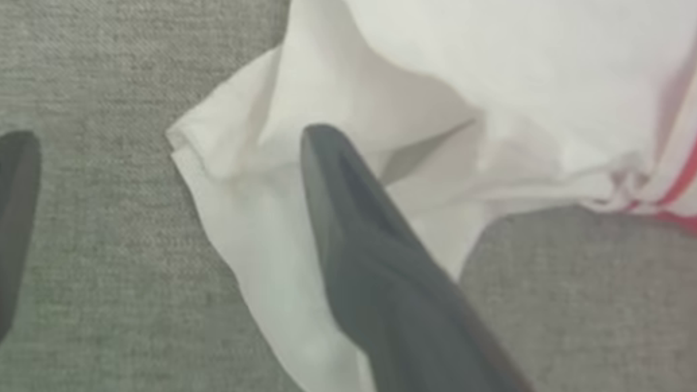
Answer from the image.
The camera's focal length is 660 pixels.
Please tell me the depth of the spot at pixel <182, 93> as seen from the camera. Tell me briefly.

From the lens, the spot at pixel <182, 93> is about 5.7 in away.

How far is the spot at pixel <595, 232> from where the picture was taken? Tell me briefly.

The range from the camera to the spot at pixel <595, 232> is 6.8 in.

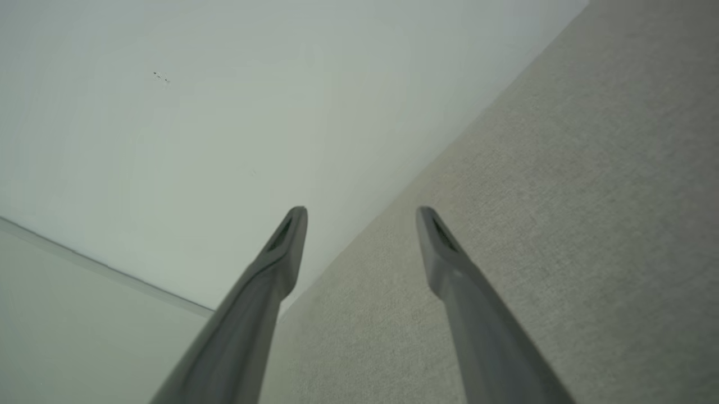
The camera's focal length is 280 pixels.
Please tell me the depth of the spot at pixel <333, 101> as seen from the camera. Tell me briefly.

From the lens, the spot at pixel <333, 101> is about 22.4 in away.

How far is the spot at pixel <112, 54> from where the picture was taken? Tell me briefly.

The range from the camera to the spot at pixel <112, 54> is 21.4 in.

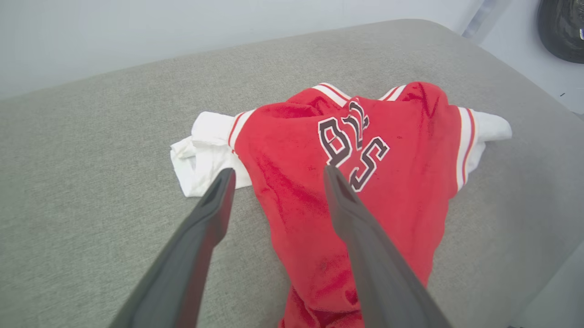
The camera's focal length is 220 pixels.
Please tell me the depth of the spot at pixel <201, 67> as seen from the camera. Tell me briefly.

From the lens, the spot at pixel <201, 67> is about 13.5 in away.

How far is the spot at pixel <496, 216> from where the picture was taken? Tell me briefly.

The range from the camera to the spot at pixel <496, 216> is 9.4 in.

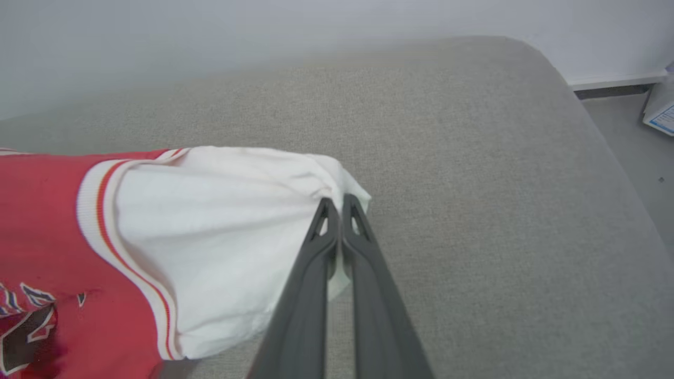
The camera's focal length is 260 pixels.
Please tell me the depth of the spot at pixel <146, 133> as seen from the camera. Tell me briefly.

From the lens, the spot at pixel <146, 133> is about 12.5 in away.

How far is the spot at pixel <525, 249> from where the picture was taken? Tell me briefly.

The range from the camera to the spot at pixel <525, 249> is 8.2 in.

